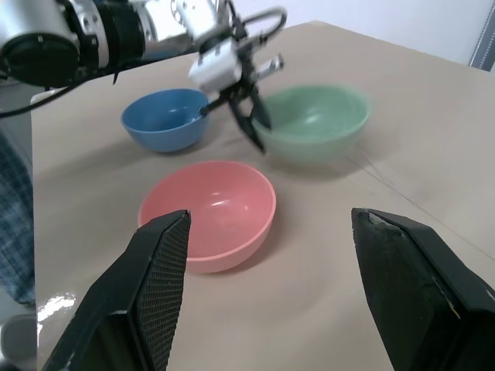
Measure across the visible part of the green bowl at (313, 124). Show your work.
True size ≈ 12.5 cm
Endpoints: (254, 124), (364, 124)
Size in pixels = 364 - 254 = 110 px
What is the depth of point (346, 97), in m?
0.39
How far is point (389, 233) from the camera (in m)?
0.08
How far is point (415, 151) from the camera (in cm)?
40.9
